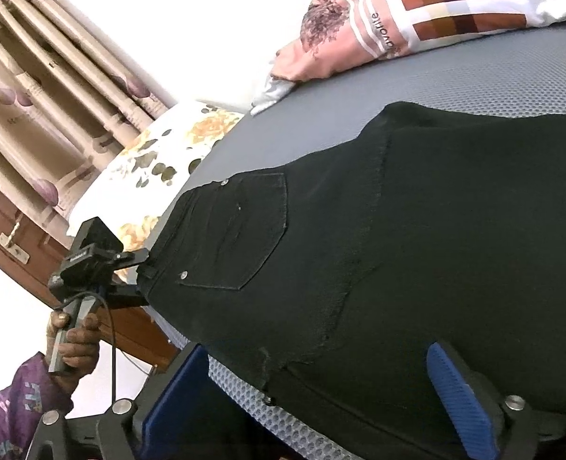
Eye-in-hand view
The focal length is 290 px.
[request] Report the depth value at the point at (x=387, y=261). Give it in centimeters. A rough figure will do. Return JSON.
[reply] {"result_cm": 15}
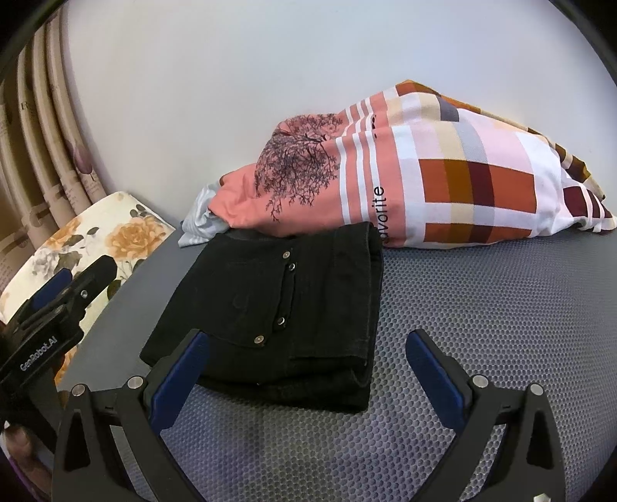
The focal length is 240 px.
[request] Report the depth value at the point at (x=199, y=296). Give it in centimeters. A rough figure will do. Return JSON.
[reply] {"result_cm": 28}
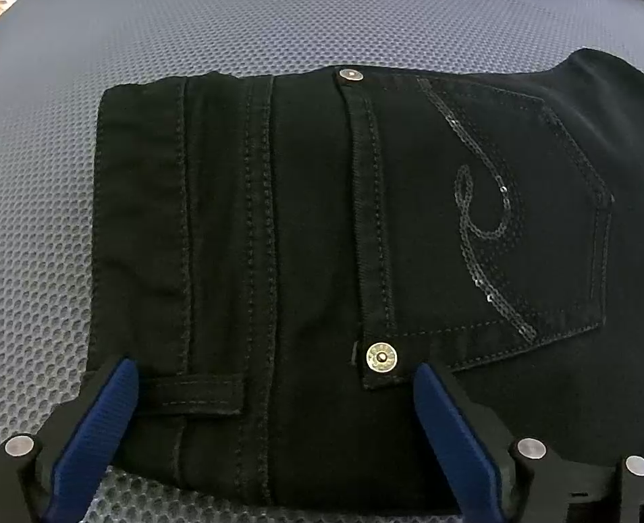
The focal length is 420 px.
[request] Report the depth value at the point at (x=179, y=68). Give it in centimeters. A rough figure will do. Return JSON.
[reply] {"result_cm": 24}
